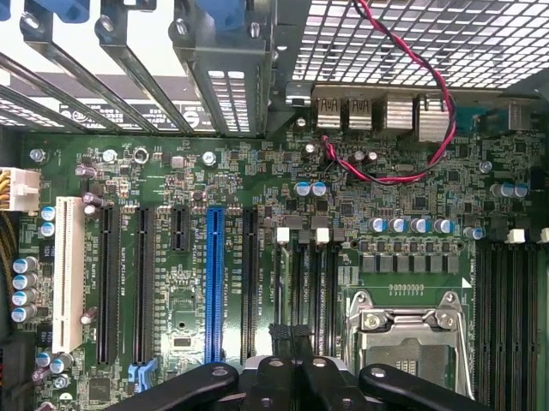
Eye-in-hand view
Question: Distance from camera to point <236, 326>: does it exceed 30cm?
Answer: No.

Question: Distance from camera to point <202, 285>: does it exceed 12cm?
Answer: Yes.

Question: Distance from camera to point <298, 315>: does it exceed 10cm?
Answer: Yes.

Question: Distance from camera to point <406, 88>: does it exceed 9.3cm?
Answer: Yes.

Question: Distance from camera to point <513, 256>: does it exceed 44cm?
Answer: No.

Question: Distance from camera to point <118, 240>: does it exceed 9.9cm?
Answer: Yes.

